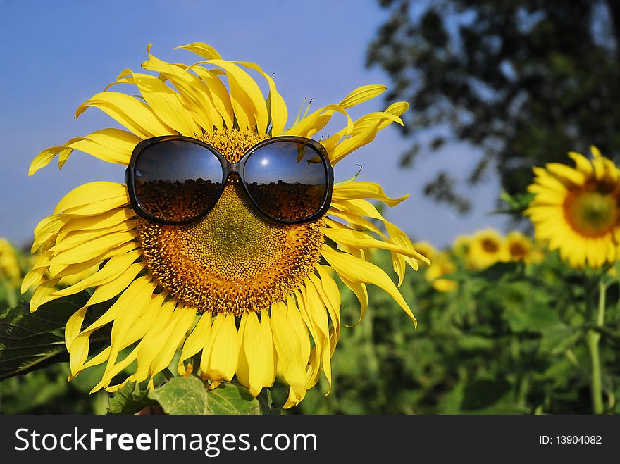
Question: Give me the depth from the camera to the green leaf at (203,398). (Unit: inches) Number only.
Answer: 26.0

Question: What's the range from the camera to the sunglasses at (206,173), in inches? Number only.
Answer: 27.1

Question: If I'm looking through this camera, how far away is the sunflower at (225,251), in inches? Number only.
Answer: 28.0

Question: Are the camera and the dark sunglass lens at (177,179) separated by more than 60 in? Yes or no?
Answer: No

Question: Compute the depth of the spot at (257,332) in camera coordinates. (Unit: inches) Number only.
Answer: 27.8

